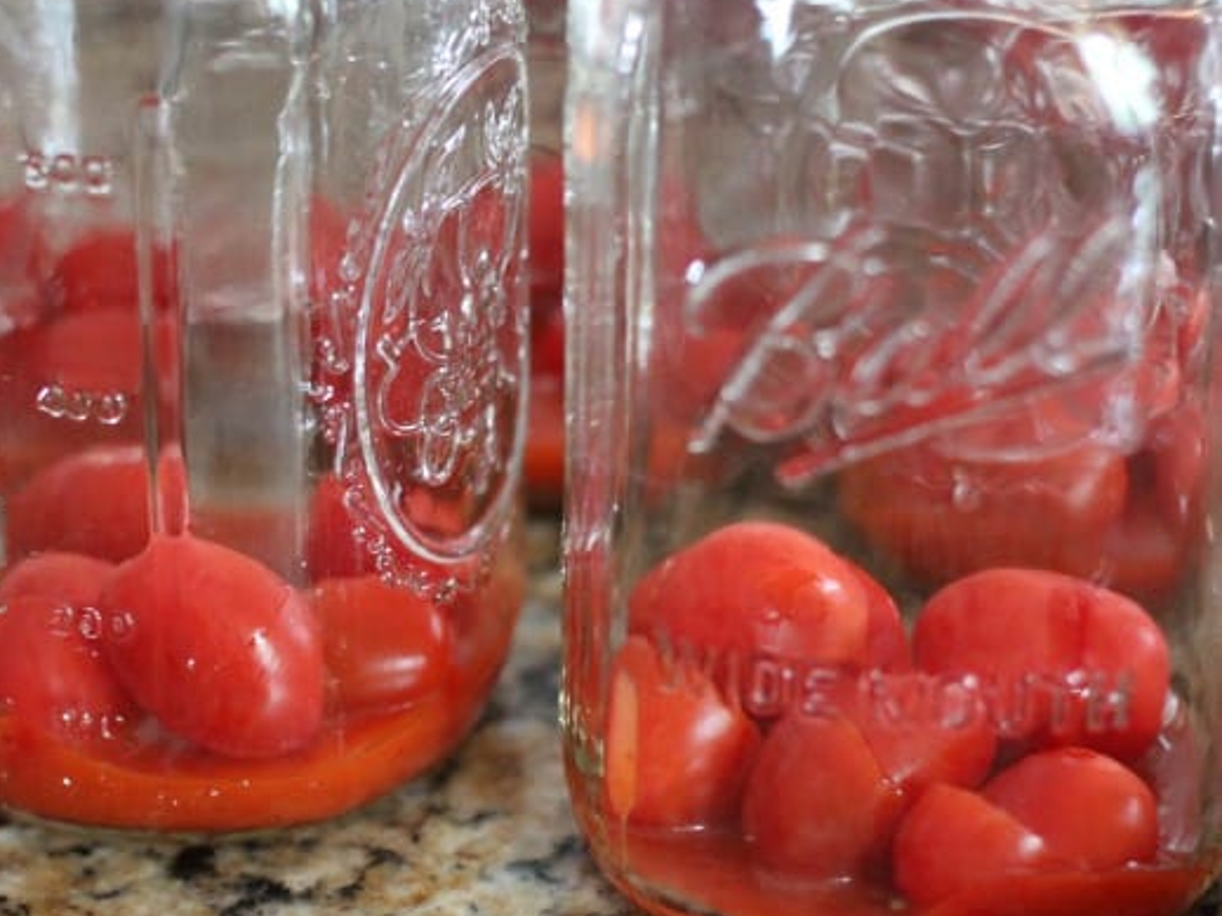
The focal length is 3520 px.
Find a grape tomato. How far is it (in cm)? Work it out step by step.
Location: (1051, 658)
Edges: (924, 606), (1164, 705)
Apparent size = √((1164 - 924)² + (705 - 606)²) = 260 px
True size ≈ 3.5 cm
Depth = focal length · true size / apparent size = 3520 · 3.5 / 260 = 47.4 cm
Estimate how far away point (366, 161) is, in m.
0.509
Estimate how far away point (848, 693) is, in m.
0.477
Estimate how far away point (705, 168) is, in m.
0.483
